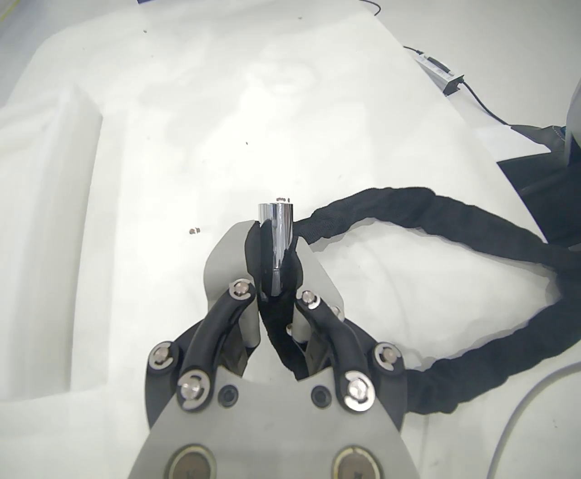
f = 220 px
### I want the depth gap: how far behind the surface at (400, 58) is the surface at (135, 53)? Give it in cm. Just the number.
4.3

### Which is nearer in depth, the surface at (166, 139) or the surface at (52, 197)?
surface at (52, 197)

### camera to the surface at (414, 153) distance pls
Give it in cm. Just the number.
20.4

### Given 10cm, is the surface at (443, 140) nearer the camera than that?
No

